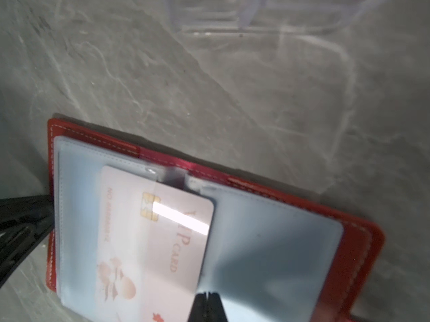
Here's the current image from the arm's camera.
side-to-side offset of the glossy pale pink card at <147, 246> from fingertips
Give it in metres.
left by 0.026
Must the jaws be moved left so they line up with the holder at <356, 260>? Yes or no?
No.
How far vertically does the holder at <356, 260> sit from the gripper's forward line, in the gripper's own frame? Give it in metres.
up by 0.022
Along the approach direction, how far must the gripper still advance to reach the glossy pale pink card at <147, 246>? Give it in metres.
0.022
